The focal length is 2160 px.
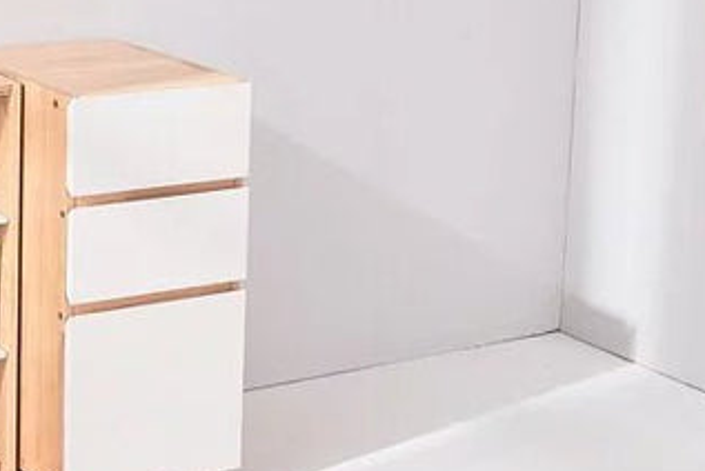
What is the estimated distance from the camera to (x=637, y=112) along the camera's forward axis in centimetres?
451

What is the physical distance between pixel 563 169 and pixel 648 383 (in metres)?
0.51

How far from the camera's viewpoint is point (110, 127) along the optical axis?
137 inches

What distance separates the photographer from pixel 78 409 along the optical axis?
3.56 meters

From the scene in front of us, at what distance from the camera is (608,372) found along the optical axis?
453cm

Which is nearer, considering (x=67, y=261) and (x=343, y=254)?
(x=67, y=261)

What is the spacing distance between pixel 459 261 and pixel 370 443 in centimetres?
63

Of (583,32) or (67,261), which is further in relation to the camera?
(583,32)

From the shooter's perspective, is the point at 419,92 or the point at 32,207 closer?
the point at 32,207

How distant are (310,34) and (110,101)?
0.83 metres

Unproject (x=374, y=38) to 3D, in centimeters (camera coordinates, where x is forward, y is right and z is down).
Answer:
(432, 4, -39)

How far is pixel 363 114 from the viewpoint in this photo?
171 inches

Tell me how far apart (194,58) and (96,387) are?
79 cm

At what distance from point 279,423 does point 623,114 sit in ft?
3.30

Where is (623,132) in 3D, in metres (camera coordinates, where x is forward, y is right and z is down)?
(4.55, 0.56, -0.22)

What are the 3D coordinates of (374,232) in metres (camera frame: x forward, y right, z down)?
(4.42, 0.04, -0.01)

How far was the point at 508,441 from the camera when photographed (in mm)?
4112

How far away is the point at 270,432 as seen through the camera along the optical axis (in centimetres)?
411

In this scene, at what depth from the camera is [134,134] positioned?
3.52 metres

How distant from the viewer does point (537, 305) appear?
4.73 metres

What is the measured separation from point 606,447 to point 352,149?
78cm
